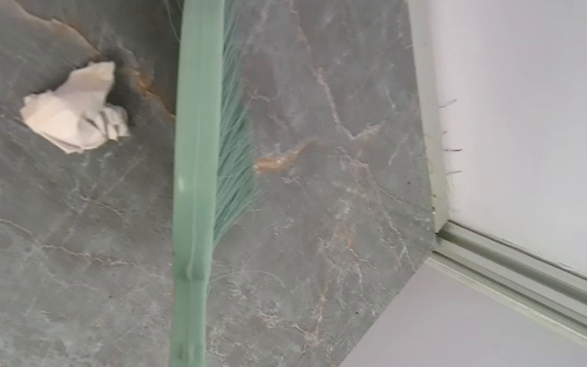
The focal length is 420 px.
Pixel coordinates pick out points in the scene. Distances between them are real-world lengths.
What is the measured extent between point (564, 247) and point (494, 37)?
7.61 inches

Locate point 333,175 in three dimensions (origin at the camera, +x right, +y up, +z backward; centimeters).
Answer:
(2.1, 0.4, -27.8)

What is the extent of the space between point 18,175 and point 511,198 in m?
0.389

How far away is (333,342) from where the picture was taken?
36.1cm

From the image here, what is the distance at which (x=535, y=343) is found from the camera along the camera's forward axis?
0.423 metres

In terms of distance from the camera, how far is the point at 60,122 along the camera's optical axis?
0.126m

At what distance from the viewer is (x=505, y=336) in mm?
432

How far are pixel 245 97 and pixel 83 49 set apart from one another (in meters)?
0.081

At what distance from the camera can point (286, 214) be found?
0.257 meters

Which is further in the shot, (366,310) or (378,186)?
(366,310)

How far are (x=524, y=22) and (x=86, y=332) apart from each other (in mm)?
296

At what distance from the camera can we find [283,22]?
207 millimetres

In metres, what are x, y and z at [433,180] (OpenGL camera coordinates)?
(0.111, 0.000, -0.408)

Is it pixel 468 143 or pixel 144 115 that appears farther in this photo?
pixel 468 143

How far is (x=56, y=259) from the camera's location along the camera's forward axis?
0.156 m

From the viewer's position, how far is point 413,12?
0.926 feet

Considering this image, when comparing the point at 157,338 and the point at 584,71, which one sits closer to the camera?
the point at 157,338

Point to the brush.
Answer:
(197,115)
